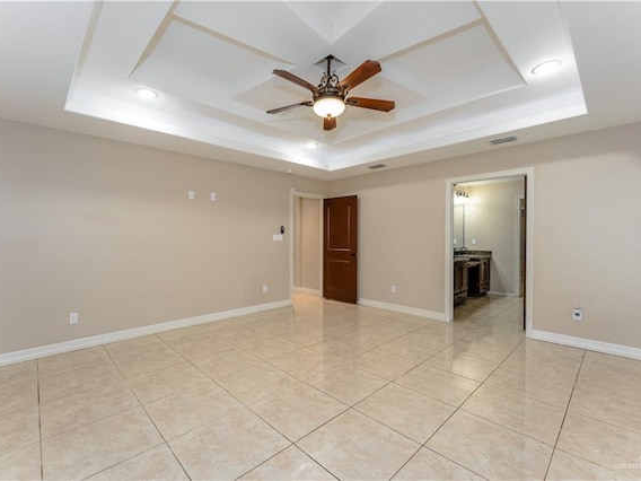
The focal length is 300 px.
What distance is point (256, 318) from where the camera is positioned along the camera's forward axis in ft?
15.9

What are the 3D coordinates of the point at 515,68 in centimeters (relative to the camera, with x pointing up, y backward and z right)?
(152, -268, 172)

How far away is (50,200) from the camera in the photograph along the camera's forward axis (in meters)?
3.38

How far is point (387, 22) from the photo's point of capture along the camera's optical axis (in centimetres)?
218

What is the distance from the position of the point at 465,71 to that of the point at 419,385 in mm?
3050

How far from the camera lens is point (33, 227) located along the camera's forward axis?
3282mm

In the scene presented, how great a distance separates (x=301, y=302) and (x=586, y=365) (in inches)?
172

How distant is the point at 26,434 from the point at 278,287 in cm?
383

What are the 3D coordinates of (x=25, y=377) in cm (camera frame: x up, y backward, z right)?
(-129, -280, -277)

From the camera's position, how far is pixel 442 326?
4448 millimetres

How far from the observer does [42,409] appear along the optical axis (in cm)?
230

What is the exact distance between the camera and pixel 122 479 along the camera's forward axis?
1.65 meters

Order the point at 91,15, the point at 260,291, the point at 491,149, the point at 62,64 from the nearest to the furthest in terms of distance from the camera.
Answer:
the point at 91,15 → the point at 62,64 → the point at 491,149 → the point at 260,291

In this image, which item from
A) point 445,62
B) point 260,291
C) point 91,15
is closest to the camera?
point 91,15

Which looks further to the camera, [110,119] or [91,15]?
[110,119]

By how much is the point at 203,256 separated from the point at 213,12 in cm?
332

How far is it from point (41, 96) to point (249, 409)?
3.24 metres

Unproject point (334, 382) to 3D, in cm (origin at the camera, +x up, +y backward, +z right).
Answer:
(-130, -275, 13)

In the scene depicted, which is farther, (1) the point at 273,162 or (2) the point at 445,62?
(1) the point at 273,162

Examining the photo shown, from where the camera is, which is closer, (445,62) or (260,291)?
(445,62)

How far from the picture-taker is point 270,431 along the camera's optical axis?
2.05 m

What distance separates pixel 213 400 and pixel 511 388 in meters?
2.54
